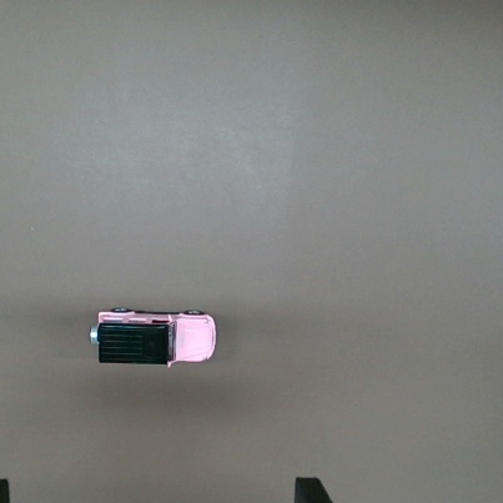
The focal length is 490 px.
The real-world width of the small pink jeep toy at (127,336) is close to 53 millimetres.
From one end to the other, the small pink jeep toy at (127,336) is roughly 130 millimetres.
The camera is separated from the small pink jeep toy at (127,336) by 487 millimetres.
